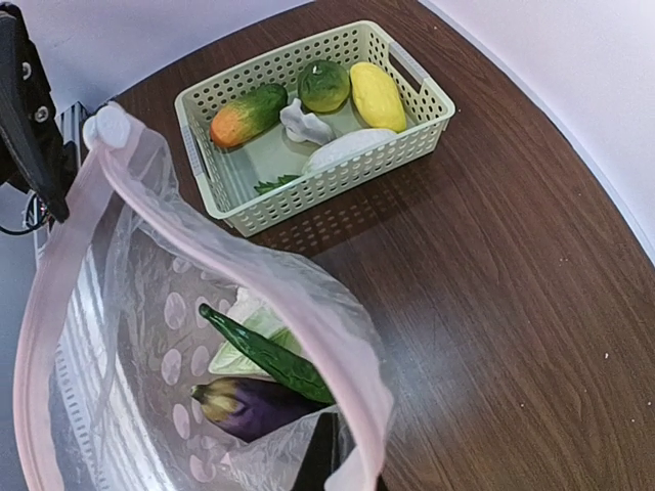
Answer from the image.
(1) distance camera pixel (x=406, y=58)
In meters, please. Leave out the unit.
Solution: 0.389
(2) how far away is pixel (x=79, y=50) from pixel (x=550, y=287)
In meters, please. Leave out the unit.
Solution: 0.845
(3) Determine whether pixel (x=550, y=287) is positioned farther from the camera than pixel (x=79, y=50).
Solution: No
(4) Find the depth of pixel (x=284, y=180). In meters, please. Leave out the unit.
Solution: 0.395
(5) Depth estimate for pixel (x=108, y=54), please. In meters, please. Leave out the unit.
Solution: 0.500
